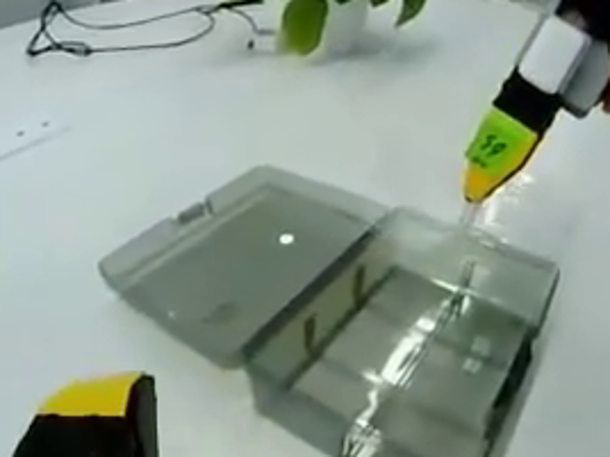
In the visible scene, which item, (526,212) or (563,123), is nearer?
(526,212)

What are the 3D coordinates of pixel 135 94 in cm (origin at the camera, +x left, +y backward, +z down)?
(21.9, -56.0, -15.8)

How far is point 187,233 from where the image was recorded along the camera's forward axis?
1.028ft

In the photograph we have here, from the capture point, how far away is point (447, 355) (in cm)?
26.6

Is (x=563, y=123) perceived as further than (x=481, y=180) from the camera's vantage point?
Yes

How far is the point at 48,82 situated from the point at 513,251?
616mm

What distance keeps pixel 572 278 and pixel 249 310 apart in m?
0.24

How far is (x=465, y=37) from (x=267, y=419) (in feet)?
3.07

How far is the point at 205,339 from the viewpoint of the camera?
0.775 feet

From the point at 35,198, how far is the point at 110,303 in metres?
0.15

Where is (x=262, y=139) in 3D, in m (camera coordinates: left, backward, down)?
(0.044, -0.480, -0.088)

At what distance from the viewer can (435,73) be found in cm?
69.4

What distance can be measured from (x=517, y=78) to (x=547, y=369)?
175 millimetres

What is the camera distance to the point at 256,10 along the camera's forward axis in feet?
3.16

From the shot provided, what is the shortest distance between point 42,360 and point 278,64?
0.54 m

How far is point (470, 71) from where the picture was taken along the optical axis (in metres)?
0.72

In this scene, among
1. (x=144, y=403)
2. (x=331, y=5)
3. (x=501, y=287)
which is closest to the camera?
(x=144, y=403)

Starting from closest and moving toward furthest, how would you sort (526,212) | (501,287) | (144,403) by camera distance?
(144,403) < (501,287) < (526,212)

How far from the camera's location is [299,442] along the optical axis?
22.3cm

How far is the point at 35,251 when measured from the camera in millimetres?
320

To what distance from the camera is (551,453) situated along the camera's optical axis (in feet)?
0.68

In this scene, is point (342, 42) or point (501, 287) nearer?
point (501, 287)

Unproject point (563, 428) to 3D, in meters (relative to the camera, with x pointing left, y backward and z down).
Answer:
(-0.133, -0.219, 0.116)
